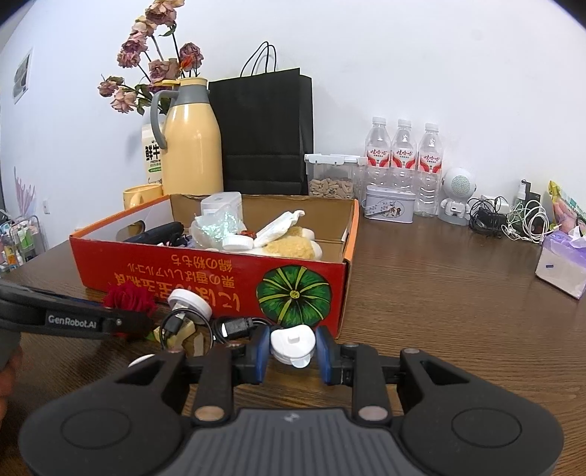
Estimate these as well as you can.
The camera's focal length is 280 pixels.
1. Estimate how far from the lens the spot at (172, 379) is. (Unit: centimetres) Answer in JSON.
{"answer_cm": 6.8}
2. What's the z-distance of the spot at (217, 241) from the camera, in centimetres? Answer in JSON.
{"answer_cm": 27.9}
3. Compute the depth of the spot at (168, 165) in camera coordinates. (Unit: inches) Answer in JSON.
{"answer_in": 21.4}
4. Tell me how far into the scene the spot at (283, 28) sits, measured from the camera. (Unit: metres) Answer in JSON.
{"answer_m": 0.610}
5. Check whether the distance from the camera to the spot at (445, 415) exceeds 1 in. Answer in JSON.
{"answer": true}
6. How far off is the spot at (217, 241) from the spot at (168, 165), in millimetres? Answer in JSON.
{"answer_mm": 365}
